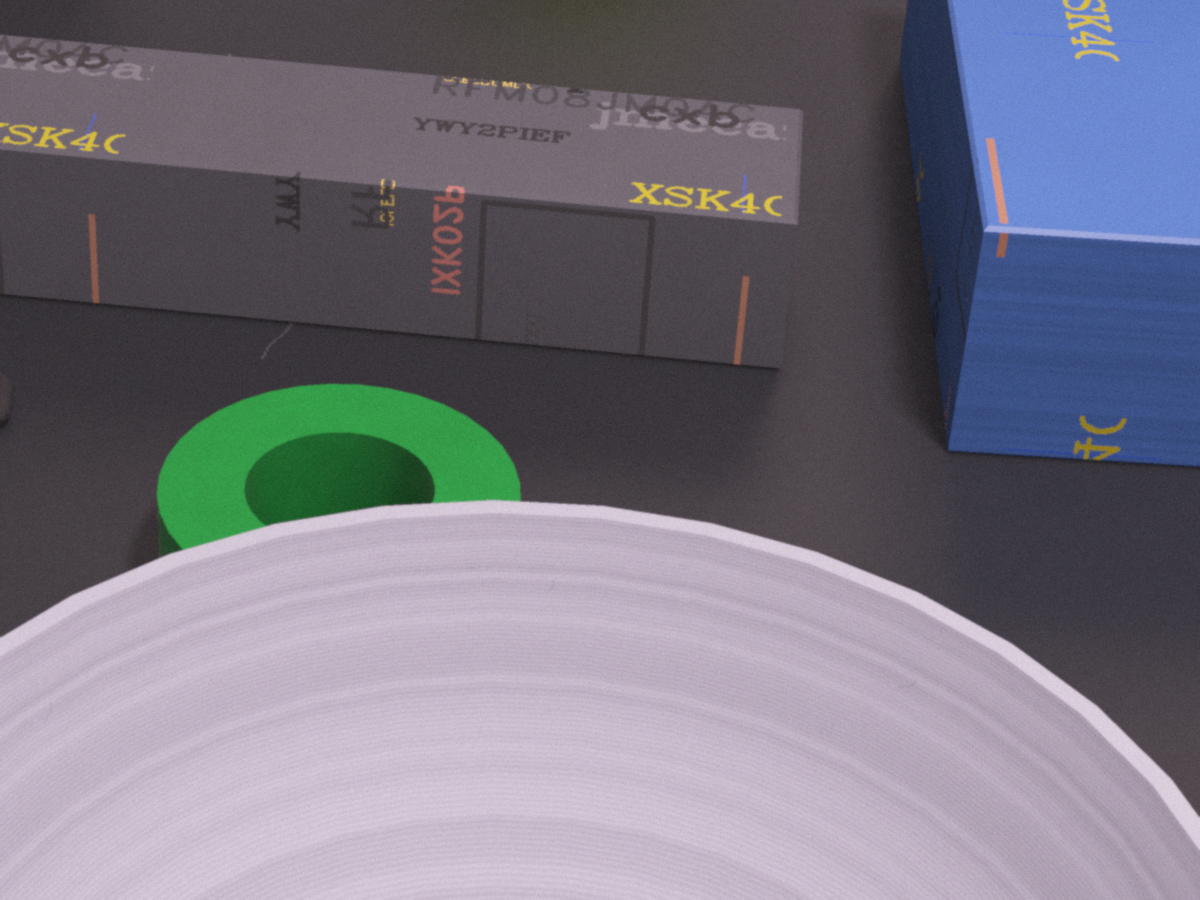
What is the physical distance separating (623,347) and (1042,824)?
0.180 metres

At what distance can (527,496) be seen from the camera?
20.68 inches

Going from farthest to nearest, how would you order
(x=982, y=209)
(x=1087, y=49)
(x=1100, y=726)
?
(x=1087, y=49) → (x=982, y=209) → (x=1100, y=726)

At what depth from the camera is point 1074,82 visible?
0.559 m

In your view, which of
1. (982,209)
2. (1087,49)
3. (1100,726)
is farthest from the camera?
(1087,49)

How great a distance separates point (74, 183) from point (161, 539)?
94 millimetres

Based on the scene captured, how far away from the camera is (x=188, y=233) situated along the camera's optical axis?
55.4 centimetres

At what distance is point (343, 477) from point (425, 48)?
173 mm

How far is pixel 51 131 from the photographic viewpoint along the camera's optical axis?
55.1 centimetres

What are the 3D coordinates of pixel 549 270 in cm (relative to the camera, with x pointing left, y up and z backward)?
(1.0, 3.4, -55.2)

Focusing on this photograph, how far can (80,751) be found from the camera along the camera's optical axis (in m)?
0.409

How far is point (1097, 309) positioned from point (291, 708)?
6.96 inches

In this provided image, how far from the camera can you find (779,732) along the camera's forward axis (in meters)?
0.430

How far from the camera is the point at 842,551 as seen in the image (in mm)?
518

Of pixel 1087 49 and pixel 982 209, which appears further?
pixel 1087 49

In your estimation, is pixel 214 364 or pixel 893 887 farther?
pixel 214 364

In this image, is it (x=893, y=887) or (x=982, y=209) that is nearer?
(x=893, y=887)

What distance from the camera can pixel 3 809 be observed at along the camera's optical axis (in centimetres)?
39.8

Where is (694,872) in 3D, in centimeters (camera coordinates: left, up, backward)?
(-1.4, -6.2, -43.0)

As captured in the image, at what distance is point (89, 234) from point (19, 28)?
115 mm

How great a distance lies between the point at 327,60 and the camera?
64.9cm

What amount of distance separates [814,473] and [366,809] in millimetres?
138

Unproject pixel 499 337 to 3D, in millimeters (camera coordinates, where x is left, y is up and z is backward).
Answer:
(19, 22, -562)
